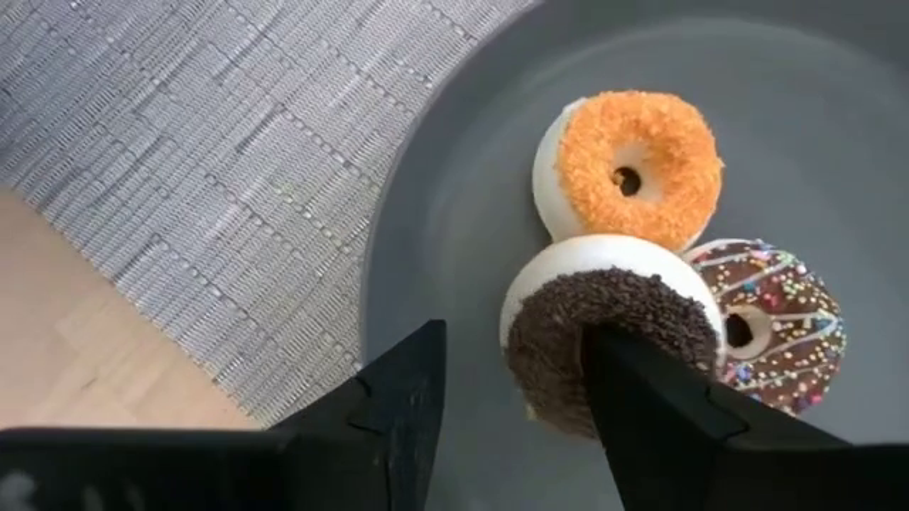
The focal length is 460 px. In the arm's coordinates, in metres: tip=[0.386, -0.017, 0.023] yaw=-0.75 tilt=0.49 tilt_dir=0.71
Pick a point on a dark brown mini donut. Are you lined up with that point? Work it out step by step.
Dark brown mini donut: at (547, 342)
Spot straight below the gripper: (501, 339)
Offset right in the image ≈ 0.008 m
Offset up in the image ≈ 0.000 m
Image right, in the arm's axes = (cos(yaw), sin(yaw)) = (cos(-0.75), sin(-0.75)) = (0.732, -0.682)
Image up, in the arm's axes = (-sin(yaw), cos(yaw)) = (0.682, 0.732)
Move = offset right · image right + offset up · image up = 0.008 · (0.732, -0.682) + 0.000 · (0.682, 0.732) = (0.006, -0.005) m
New position = tip + move = (0.386, -0.017) + (0.006, -0.005) = (0.392, -0.022) m
Distance to move = √(0.006² + (-0.005)²) = 0.008 m
Lined up (within 0.02 m)? 0.008 < 0.02, so yes
